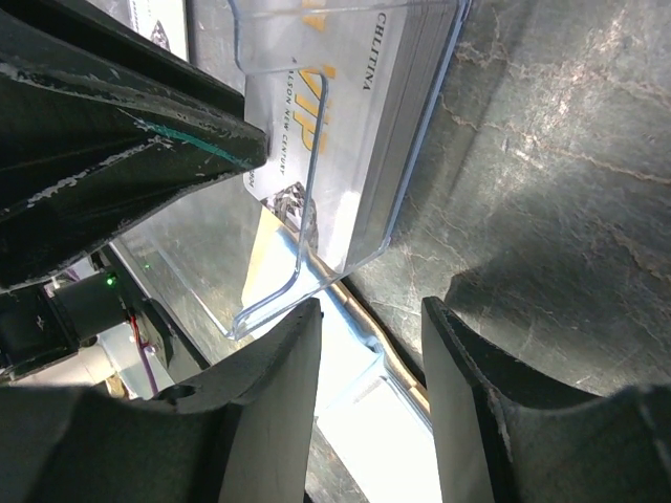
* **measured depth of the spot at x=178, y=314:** 428 mm
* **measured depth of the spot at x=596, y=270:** 104 mm
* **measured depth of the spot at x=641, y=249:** 94 mm
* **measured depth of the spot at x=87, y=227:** 129 mm
